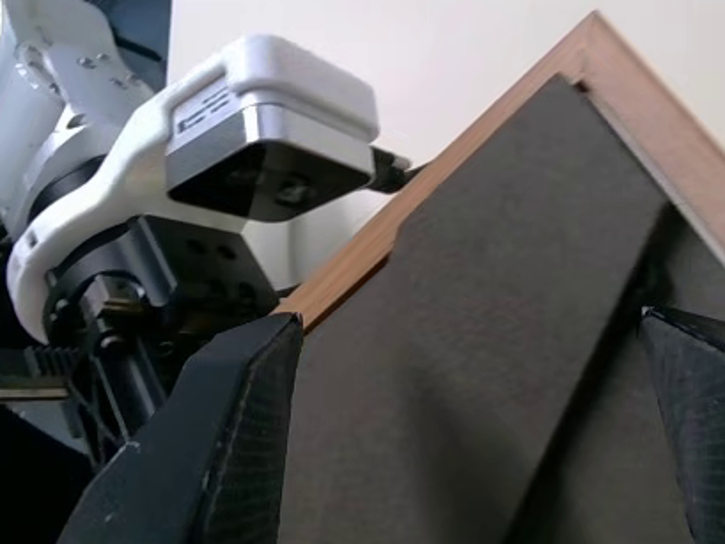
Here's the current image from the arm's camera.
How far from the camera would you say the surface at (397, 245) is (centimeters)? 14.9 cm
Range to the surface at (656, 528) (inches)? 4.0 in
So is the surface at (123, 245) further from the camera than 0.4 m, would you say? no
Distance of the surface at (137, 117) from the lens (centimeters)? 18.5 cm
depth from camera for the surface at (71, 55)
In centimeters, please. 24.2 cm
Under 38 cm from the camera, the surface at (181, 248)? yes
